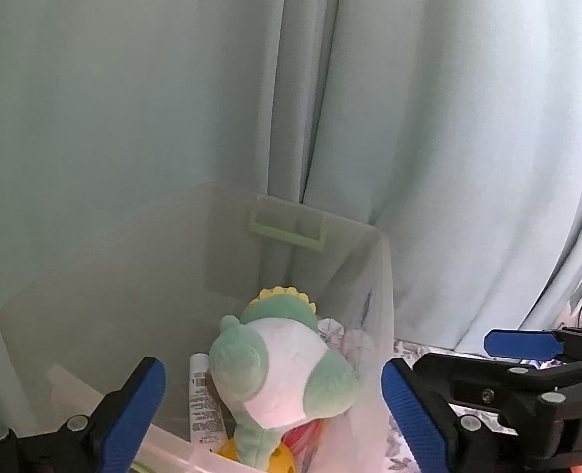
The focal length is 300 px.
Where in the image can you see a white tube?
(204, 406)

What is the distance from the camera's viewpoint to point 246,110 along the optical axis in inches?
18.33

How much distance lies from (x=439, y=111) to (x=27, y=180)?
51.2cm

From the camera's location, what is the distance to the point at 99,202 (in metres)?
0.236

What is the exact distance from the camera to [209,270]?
0.512 m

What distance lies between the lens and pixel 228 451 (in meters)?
0.218

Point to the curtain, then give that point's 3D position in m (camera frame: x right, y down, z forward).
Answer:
(126, 90), at (-0.148, -0.143, 0.227)

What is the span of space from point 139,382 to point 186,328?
375 mm

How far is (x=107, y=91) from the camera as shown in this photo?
204 millimetres

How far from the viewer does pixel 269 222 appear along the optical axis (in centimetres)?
54.3

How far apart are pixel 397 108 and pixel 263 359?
0.414 m

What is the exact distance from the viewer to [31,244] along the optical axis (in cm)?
16.1

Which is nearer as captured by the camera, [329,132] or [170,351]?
[170,351]

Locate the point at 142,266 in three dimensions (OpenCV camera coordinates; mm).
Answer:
(-174, 31, 321)

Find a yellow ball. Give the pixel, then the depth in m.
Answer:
(280, 465), 0.206 m

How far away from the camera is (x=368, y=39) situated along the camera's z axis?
0.391 metres

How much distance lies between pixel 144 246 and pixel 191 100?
0.192 m

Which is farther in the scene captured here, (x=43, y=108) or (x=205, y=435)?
(x=205, y=435)

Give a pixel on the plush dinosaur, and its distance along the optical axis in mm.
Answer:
(278, 384), 214 mm

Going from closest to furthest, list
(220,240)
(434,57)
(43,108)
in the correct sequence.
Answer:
(43,108) → (434,57) → (220,240)

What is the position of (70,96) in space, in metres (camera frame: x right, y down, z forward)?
(-0.162, -0.115, 0.166)

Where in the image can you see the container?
(371,286)
